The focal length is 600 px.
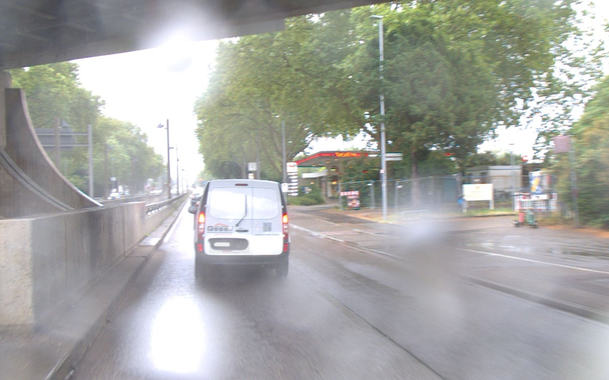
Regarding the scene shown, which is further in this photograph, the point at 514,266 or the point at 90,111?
the point at 90,111

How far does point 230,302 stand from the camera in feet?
28.2

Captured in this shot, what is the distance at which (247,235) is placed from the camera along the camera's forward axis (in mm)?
10308

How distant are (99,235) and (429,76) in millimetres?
22692

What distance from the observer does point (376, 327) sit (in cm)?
713

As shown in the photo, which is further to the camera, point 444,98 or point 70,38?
point 444,98

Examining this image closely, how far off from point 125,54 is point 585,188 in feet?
49.4

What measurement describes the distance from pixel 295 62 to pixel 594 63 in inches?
794

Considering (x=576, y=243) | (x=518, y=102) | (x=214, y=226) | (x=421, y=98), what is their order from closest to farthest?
(x=214, y=226) → (x=576, y=243) → (x=421, y=98) → (x=518, y=102)

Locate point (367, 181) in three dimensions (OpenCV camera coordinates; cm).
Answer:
(463, -62, 4353)

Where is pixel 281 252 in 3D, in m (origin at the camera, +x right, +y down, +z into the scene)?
(-0.40, 1.04, 10.43)

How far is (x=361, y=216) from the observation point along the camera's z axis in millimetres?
35591

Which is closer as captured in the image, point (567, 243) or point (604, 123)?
point (567, 243)

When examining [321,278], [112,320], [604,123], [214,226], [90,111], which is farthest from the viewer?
[90,111]

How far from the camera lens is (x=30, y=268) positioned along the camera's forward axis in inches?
232

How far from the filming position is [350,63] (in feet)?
118

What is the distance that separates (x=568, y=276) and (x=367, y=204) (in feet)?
108

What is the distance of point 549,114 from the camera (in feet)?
137

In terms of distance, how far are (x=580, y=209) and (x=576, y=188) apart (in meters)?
1.01

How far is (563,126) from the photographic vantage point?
133 feet

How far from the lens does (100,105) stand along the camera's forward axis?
73.0 metres

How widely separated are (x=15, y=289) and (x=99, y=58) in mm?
12606

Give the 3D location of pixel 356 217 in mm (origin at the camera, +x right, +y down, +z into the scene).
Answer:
(3034, 1561, 35270)
